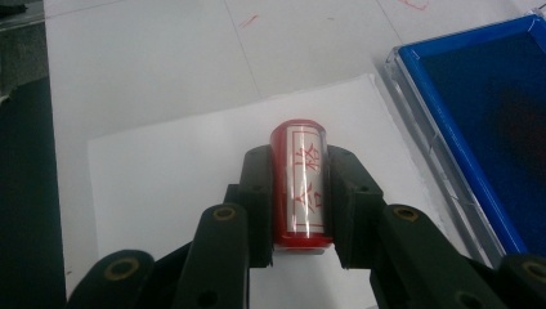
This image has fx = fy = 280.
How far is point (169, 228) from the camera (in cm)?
12.6
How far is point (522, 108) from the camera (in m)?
0.135
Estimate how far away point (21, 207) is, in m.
0.131
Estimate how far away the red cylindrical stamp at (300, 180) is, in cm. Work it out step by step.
True size ≈ 4.1 cm
Edge pixels: (298, 120), (303, 248)
Size in the image = √((303 - 298)² + (248 - 120)²) = 128 px
Depth = focal length · true size / size in the image = 280 · 4.1 / 128 = 9.0 cm
